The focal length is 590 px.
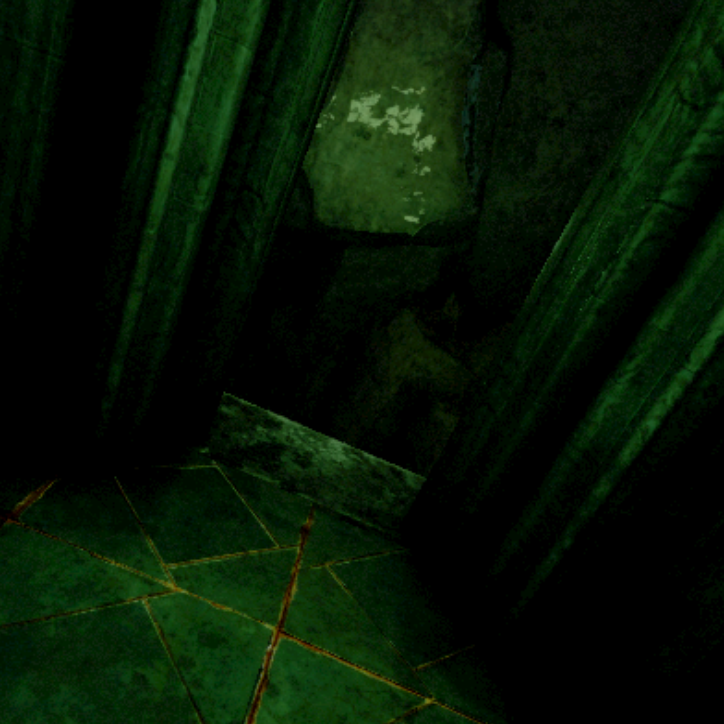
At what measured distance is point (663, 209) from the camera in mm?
2319

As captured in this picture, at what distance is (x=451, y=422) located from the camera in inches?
334

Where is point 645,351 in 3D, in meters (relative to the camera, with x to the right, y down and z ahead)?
(0.94, -0.02, 2.12)

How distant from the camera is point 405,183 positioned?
9.20 m

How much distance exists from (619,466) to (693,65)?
1.42 metres

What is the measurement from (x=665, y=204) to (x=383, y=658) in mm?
1956

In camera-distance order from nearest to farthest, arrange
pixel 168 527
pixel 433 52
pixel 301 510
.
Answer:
pixel 168 527 < pixel 301 510 < pixel 433 52

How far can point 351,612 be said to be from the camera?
2.30m

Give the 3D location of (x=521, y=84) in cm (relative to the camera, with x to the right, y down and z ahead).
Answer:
(226, -400, 935)

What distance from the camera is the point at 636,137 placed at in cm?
242

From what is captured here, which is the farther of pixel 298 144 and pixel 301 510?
pixel 301 510

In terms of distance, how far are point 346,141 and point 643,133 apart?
7.13 meters

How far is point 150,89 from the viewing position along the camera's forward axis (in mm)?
1836

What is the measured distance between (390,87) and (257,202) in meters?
6.94

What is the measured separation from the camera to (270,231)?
2.62m

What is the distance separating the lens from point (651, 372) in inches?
83.8

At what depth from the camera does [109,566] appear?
76.9 inches

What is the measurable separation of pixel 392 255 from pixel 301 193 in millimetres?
1862

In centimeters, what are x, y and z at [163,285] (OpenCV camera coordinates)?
(-74, -28, 216)

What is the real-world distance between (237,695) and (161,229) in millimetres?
1580

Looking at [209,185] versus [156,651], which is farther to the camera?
[209,185]

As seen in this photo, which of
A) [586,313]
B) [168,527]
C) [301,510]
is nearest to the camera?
[168,527]

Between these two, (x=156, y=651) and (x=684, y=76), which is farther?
(x=684, y=76)
